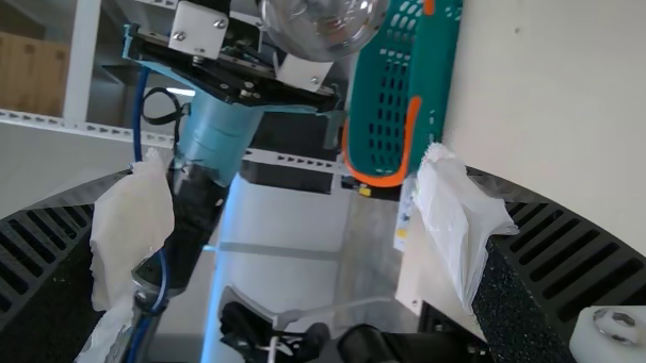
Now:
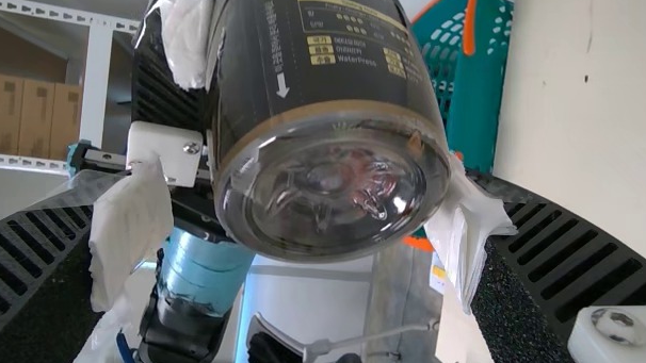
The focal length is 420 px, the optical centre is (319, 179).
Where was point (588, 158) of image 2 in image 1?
[517, 92]
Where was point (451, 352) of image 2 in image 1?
[410, 292]
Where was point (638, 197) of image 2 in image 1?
[548, 116]
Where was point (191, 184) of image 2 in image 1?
[215, 57]
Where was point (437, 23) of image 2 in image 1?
out of view
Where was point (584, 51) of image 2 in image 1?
[517, 9]
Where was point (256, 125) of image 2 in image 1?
out of view
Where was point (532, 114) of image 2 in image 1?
[478, 64]
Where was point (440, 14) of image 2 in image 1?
out of view
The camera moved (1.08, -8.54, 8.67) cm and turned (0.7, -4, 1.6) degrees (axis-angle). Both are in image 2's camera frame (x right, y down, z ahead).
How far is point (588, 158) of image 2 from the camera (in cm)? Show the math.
Match in image 1: (517, 92)
Lens distortion: small
Corrected for the turn = (517, 92) rotated by (-0.7, 4, -1.6) degrees = (551, 88)
Parallax in y = 88 − 158 = -70 px
Pixels from centre = 88 − 179 = -91 px
Depth = (focal length × move down − pixels from centre × move ahead) ÷ parallax = (420 × (-8.54) − (-91) × 8.67) ÷ (-70) = (-3586.8 − (-788.97)) ÷ (-70) = -2797.83 ÷ (-70) = 40.0 cm
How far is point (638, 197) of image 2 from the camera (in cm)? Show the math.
Match in image 1: (548, 116)
Lens distortion: small
Corrected for the turn = (548, 116) rotated by (-0.7, 4, -1.6) degrees = (585, 112)
Parallax in y = 112 − 197 = -85 px
Pixels from centre = 112 − 179 = -67 px
Depth = (focal length × move down − pixels from centre × move ahead) ÷ parallax = (420 × (-8.54) − (-67) × 8.67) ÷ (-85) = (-3586.8 − (-580.89)) ÷ (-85) = -3005.91 ÷ (-85) = 35.4 cm
